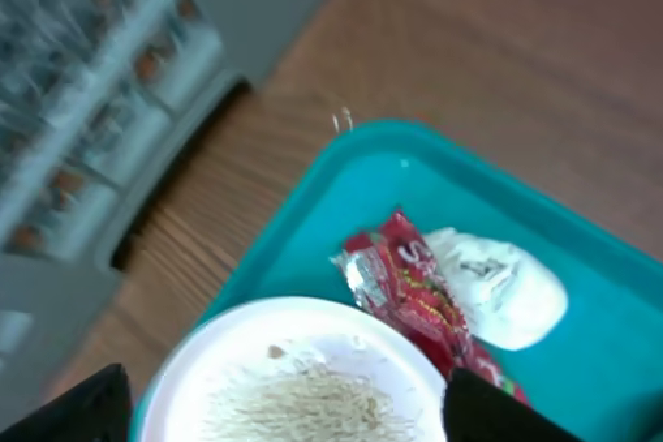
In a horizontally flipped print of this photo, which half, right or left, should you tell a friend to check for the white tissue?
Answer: left
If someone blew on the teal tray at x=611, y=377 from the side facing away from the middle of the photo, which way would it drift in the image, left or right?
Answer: left
